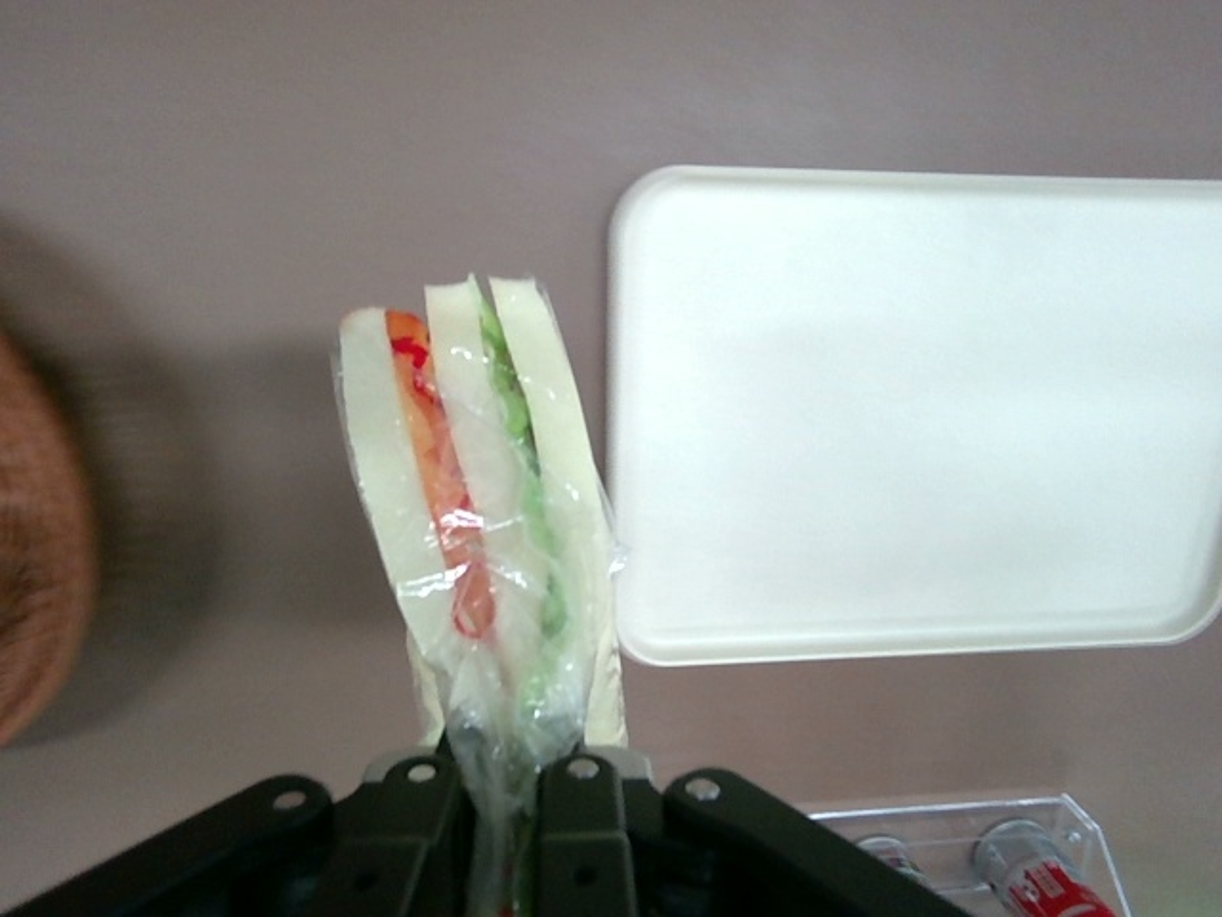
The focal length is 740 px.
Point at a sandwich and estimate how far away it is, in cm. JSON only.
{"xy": [482, 509], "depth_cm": 13.5}
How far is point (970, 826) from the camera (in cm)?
49.3
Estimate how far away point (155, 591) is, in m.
0.393
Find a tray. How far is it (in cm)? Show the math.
Location: (917, 402)
Opposite edges: (914, 174), (914, 654)
Size in the image = 654 − 174 = 480 px
Real size ≈ 27.3 cm
Distance from the camera = focal length × real size / size in the image = 740 × 27.3 / 480 = 42.1 cm
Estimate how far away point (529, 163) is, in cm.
35.2
